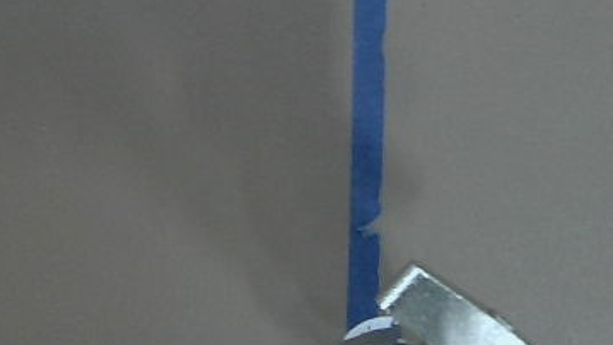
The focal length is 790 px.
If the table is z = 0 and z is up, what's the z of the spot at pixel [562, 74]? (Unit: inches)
0.0 inches
